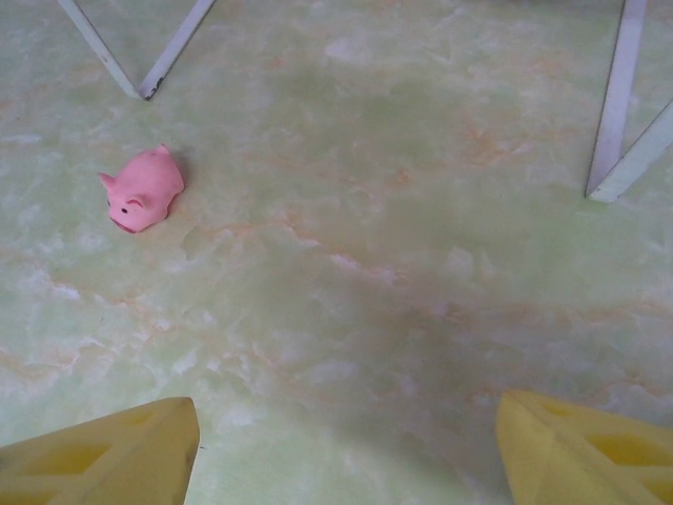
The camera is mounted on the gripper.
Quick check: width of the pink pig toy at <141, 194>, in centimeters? 4.0 cm
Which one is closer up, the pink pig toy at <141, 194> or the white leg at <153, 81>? the pink pig toy
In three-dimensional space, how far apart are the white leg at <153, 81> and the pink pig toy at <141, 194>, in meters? 0.105 m
